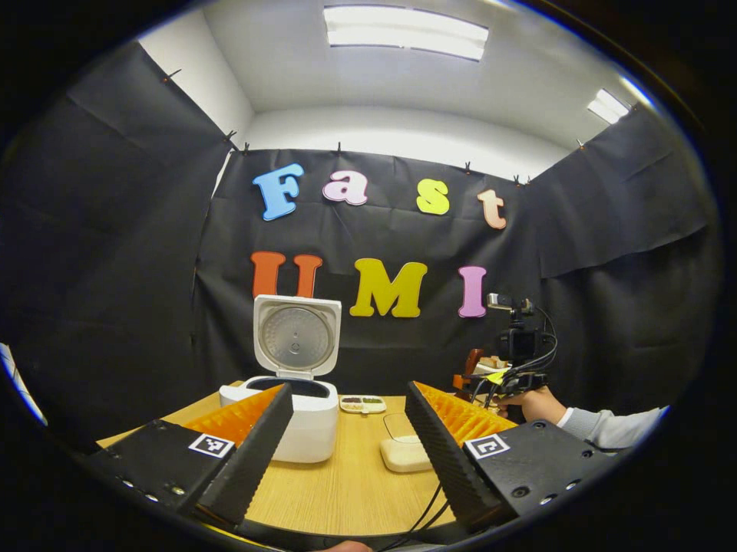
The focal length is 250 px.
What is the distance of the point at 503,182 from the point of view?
3.930 ft

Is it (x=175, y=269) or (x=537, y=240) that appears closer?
(x=175, y=269)

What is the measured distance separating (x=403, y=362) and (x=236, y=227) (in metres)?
1.043

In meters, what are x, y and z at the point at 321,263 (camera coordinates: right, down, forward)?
(-0.204, -0.063, 1.046)

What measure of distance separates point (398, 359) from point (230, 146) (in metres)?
1.507

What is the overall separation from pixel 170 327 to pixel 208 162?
2.844 ft

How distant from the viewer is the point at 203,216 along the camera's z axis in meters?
0.923

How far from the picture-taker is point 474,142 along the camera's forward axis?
1.405 meters

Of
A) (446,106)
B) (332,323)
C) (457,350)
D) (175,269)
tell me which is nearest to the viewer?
(332,323)

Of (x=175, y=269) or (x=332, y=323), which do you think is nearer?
(x=332, y=323)

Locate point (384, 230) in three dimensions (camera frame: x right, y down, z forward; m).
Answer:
(0.073, -0.236, 1.099)

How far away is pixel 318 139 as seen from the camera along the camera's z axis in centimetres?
156.6

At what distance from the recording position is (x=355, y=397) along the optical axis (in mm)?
768

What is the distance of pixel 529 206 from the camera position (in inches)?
45.52

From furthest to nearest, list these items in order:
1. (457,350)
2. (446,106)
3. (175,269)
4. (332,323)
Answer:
(446,106), (457,350), (175,269), (332,323)

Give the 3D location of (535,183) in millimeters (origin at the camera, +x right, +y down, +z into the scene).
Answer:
(988, -619, 1099)

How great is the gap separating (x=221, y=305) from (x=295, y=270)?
381 mm

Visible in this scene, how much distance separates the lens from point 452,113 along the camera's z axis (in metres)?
1.698

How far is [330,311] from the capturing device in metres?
0.591

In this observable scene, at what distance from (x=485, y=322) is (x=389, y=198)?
0.818m

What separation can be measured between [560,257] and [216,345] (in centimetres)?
170.2

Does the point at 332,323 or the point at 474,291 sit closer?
the point at 332,323

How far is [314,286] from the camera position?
1028mm
